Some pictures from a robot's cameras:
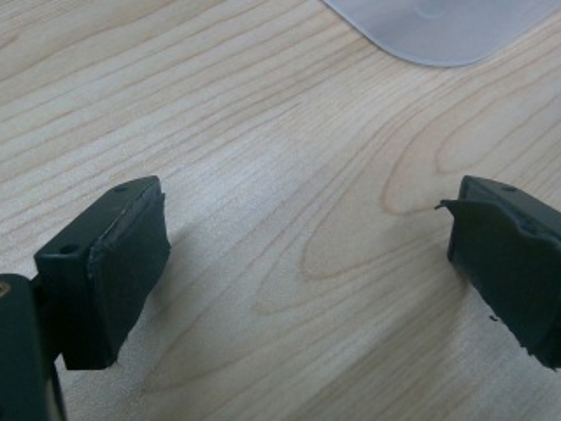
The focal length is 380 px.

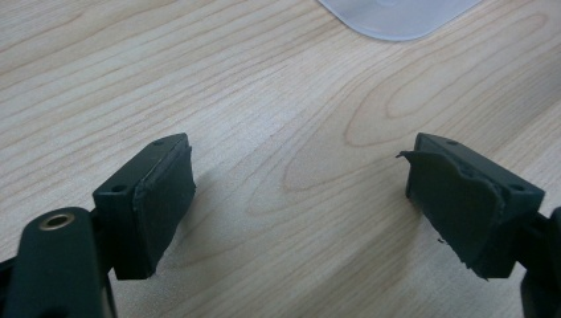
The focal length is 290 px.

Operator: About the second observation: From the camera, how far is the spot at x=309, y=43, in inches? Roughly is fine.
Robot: That's 5 inches.
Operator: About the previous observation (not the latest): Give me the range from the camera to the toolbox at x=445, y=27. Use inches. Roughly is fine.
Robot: It's roughly 5 inches from the lens.
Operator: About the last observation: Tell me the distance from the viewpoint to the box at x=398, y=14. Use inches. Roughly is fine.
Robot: Its depth is about 6 inches.
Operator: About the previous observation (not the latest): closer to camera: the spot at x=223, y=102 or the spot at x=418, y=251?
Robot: The spot at x=418, y=251 is closer.
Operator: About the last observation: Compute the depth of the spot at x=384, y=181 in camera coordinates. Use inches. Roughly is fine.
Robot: The depth is 4 inches.
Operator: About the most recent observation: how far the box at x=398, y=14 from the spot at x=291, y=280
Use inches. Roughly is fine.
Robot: They're about 5 inches apart.
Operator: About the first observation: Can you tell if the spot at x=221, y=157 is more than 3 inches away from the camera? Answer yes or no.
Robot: yes
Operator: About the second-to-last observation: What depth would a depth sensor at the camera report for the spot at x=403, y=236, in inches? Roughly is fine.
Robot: Looks like 4 inches.
